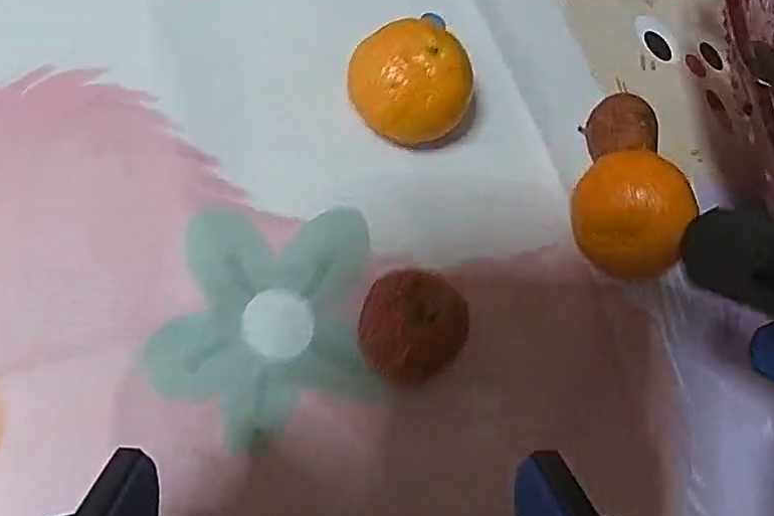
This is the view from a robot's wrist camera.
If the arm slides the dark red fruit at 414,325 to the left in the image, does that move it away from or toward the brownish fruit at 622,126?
away from
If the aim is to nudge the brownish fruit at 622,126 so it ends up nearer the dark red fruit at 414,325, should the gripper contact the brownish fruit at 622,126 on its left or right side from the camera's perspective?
right
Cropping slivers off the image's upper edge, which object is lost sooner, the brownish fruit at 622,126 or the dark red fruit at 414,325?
the brownish fruit
